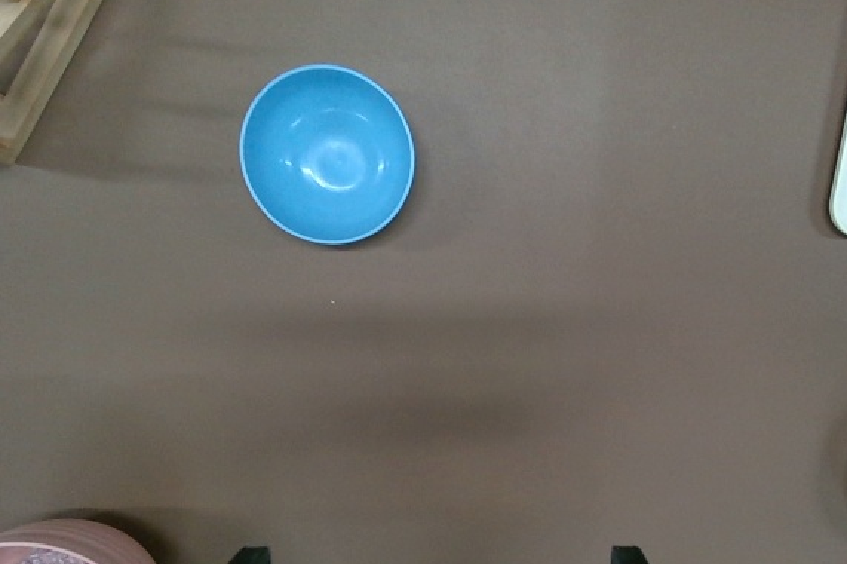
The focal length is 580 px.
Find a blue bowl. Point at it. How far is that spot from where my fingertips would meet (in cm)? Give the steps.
Where the fingertips would meet: pixel (443, 559), depth ~ 16.4 cm
Blue bowl: pixel (328, 150), depth ~ 47.7 cm
Forward = object depth - fingertip depth = 47.7 - 16.4 = 31.3 cm
Right of the fingertips ~ -11.5 cm
Down from the fingertips ~ -22.2 cm
Straight-line distance = sqrt(forward**2 + right**2 + down**2) = sqrt(31.3**2 + (-11.5)**2 + (-22.2)**2) = 40.1 cm
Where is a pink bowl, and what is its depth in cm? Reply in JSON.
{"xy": [100, 543], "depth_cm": 50.1}
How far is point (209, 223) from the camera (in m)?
0.499
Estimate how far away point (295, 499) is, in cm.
57.0
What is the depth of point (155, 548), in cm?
57.2
